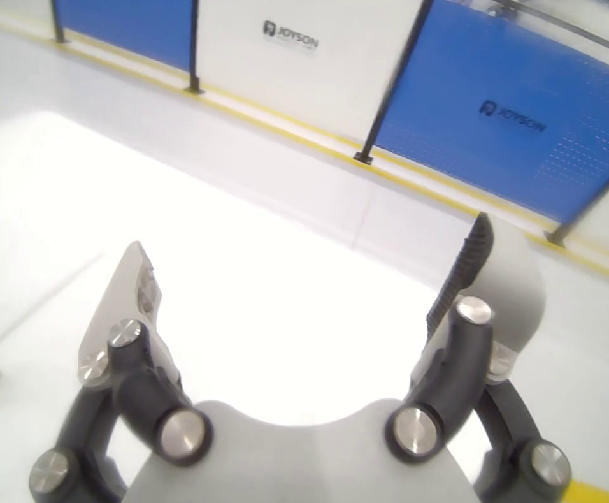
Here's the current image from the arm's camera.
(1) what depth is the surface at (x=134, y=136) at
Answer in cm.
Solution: Roughly 174.3 centimetres.
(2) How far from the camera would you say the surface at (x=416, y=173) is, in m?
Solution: Somewhere near 2.091 metres.
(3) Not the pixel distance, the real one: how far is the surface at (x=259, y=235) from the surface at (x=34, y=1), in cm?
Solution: ~371.6 centimetres
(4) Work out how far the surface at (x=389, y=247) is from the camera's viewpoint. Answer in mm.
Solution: I'd estimate 1538 millimetres.
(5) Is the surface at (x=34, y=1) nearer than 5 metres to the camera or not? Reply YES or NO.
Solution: YES
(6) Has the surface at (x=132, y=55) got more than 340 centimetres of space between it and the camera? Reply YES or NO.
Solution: NO
